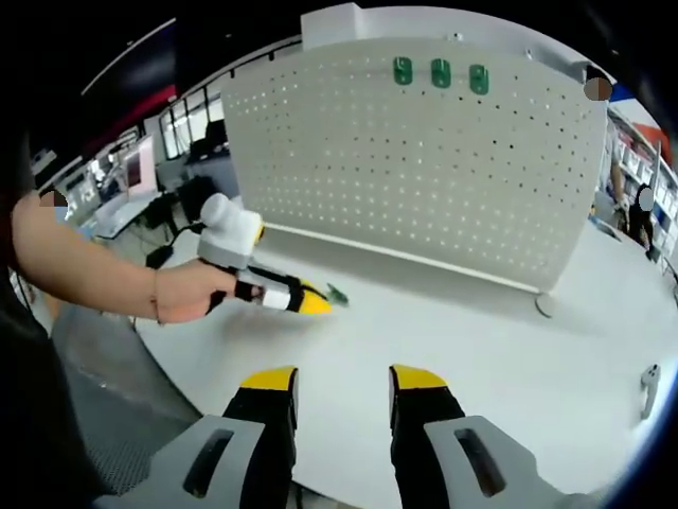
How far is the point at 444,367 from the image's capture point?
23.2 centimetres

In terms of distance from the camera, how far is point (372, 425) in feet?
0.616

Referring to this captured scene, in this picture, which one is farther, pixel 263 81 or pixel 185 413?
pixel 263 81

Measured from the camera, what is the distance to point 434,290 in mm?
334

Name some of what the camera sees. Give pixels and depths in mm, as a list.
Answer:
- white perforated pegboard [425,180]: 302 mm

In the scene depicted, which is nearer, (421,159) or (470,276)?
(421,159)

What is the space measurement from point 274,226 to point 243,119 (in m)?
0.264

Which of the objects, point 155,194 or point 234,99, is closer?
point 234,99

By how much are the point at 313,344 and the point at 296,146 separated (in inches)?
12.94

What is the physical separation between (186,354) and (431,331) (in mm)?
353

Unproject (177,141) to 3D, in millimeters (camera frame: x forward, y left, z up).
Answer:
(4086, 4376, 3211)

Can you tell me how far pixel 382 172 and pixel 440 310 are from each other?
0.226 m

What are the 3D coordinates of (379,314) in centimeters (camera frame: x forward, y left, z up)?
(30.7, -5.2, -7.2)

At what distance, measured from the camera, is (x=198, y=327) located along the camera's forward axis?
29.5cm

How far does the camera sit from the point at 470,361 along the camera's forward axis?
0.232 m

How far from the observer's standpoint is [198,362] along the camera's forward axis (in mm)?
246

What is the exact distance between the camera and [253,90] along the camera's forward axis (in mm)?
315

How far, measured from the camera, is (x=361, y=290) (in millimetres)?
346
